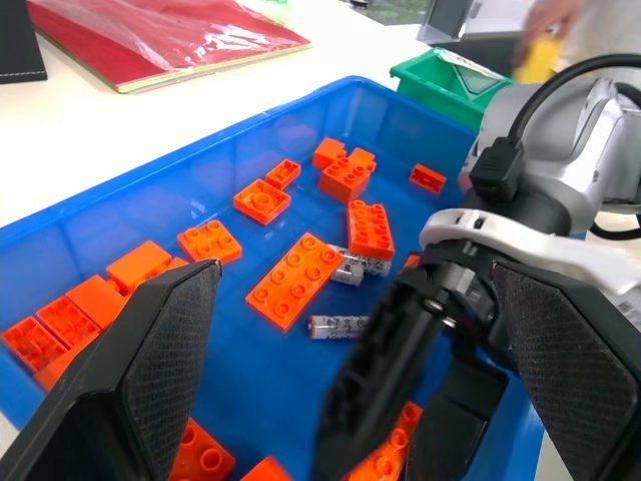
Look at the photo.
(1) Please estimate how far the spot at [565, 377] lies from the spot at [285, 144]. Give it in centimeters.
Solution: 27.4 centimeters.
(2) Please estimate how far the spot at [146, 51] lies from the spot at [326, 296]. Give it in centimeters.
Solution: 33.1 centimeters.
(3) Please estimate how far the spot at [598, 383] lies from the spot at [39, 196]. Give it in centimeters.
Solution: 31.1 centimeters.
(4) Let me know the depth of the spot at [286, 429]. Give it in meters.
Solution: 0.191 meters.
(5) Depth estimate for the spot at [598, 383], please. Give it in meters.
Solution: 0.064 meters.
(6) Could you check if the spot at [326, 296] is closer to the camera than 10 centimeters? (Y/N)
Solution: N.
